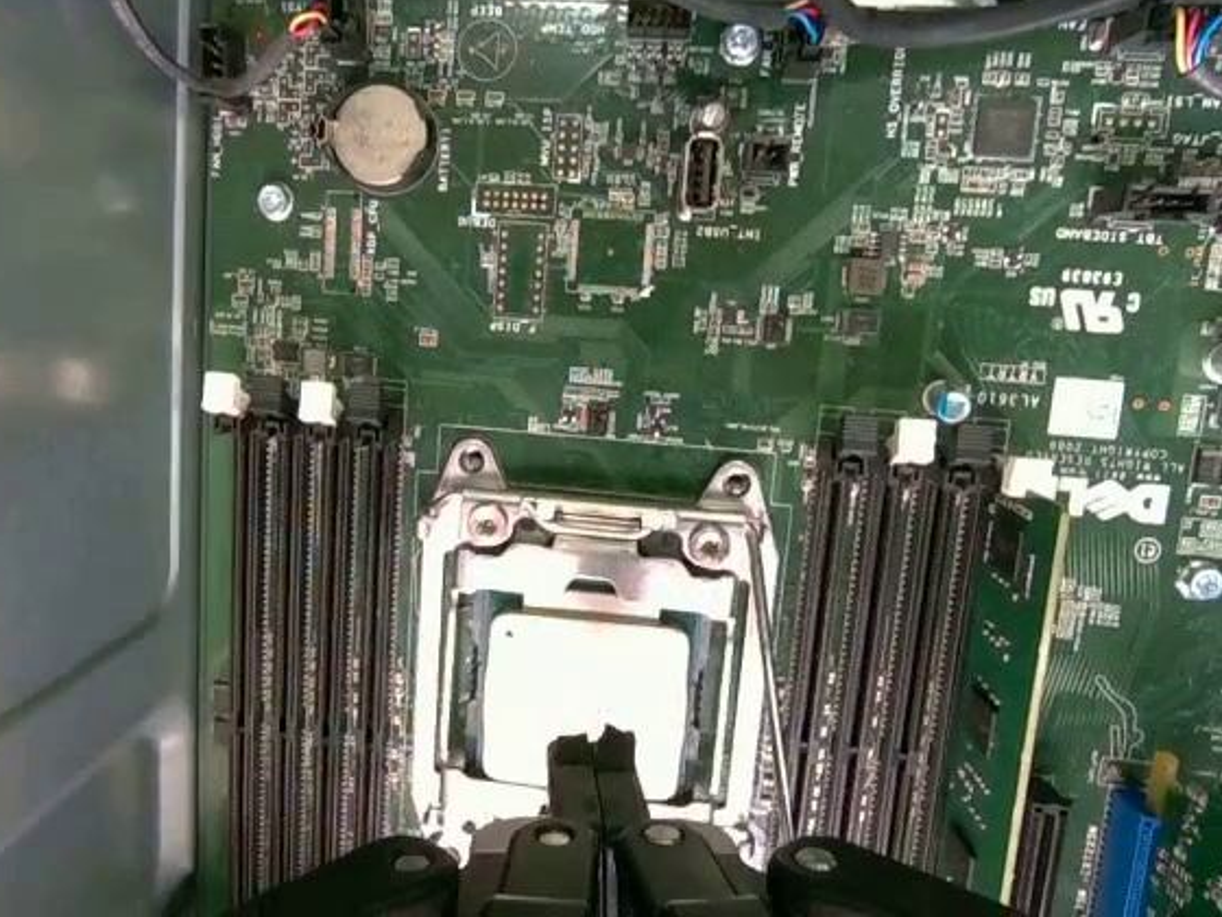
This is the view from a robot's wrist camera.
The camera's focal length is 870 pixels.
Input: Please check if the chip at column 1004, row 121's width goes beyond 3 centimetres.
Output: no
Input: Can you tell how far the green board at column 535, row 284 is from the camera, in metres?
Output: 0.181 metres
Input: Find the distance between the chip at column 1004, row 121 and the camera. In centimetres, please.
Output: 16.5 centimetres
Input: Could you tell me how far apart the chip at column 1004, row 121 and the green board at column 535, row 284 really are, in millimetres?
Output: 96 millimetres
